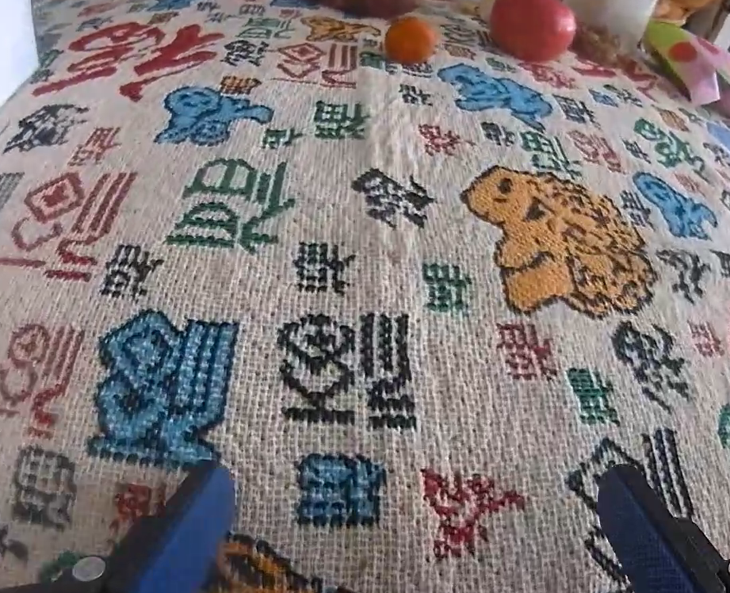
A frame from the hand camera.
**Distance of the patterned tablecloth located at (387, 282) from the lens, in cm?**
Roughly 16.5 centimetres from the viewpoint.

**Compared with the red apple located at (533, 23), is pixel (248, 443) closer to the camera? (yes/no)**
Yes

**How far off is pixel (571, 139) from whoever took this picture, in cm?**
25.8 centimetres.

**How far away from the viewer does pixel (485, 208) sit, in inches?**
The camera is 7.9 inches from pixel (485, 208).

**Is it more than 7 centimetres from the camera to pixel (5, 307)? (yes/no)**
Yes

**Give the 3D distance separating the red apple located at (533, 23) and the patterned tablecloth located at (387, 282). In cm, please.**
Looks like 27.2 centimetres.

